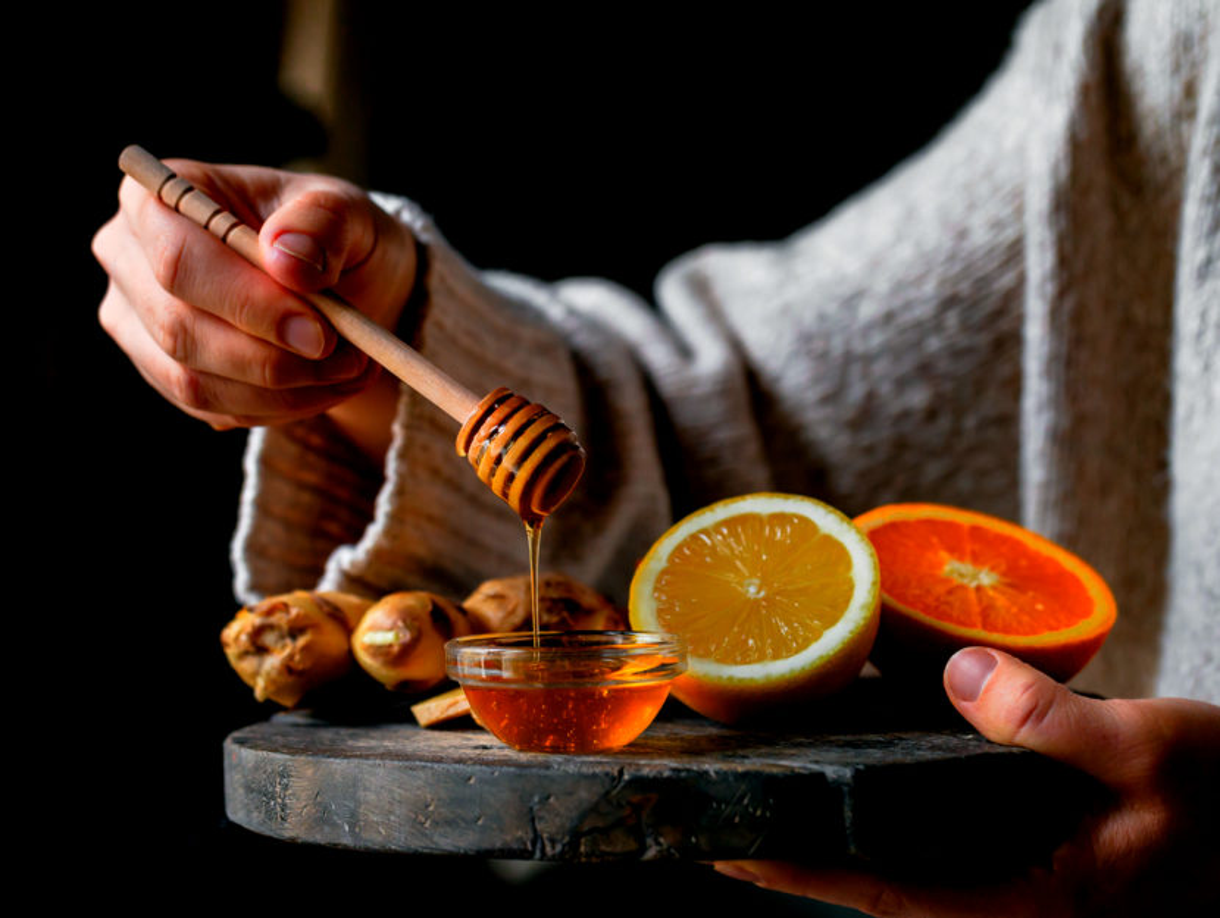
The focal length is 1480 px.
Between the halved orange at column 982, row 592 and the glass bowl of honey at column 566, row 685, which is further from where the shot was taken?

It would be the halved orange.

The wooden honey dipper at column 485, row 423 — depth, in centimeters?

Roughly 41 cm.

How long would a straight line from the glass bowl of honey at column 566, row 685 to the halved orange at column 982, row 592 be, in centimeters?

15 cm

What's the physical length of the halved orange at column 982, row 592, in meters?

Estimated 0.09 m.

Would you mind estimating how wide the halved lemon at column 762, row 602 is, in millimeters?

It's about 74 mm across.

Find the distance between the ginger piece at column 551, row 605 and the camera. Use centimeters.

I'd say 47 cm.

